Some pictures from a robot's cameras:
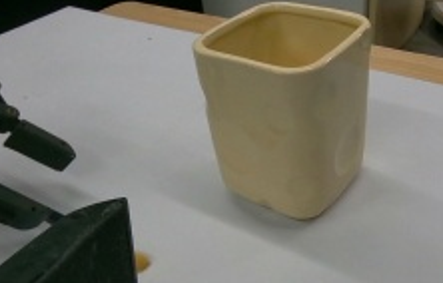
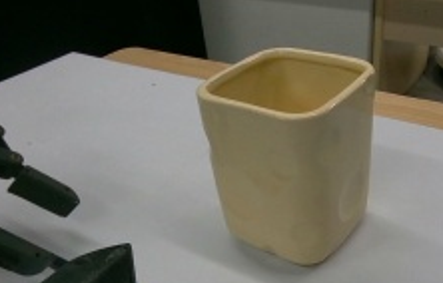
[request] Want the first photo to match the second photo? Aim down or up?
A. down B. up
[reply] B
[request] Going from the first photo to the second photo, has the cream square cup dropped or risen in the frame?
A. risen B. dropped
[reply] B
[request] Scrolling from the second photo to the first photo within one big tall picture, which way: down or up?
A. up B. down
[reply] B
